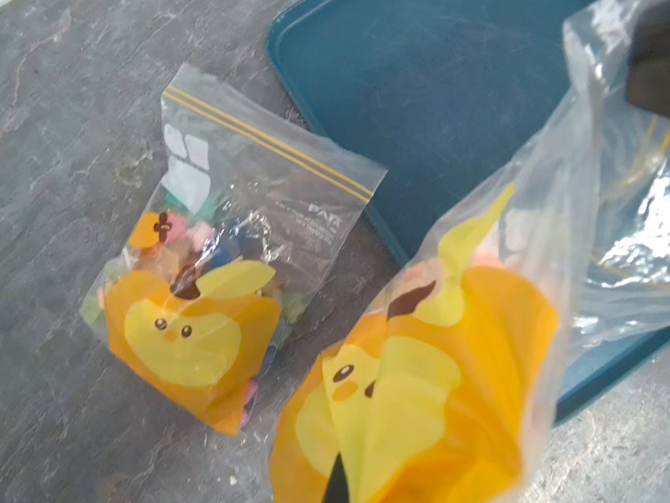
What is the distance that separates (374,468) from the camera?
0.240ft

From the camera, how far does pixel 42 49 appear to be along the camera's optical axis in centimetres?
39.8

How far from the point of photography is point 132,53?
15.04 inches

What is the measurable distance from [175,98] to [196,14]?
14.1 centimetres

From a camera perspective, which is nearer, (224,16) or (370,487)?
(370,487)

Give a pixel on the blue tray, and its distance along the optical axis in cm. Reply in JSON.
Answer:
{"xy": [428, 76], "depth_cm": 32.5}

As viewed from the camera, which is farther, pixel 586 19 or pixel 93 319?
pixel 93 319

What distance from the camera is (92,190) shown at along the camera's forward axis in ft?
1.15

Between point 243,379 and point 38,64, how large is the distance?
1.185 feet

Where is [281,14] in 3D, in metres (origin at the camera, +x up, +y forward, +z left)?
(0.201, 0.354, 0.047)

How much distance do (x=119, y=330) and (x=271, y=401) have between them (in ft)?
0.38

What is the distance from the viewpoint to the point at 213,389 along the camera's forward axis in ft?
0.85

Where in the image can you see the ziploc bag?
(428,400)

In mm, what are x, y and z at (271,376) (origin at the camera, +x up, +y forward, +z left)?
(-88, 288, 46)

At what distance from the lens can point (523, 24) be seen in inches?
12.77

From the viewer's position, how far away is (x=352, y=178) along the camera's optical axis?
0.824 ft

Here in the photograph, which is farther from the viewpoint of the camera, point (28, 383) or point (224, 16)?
point (224, 16)

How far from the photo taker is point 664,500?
230 mm

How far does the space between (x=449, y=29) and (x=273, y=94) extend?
16.5 centimetres
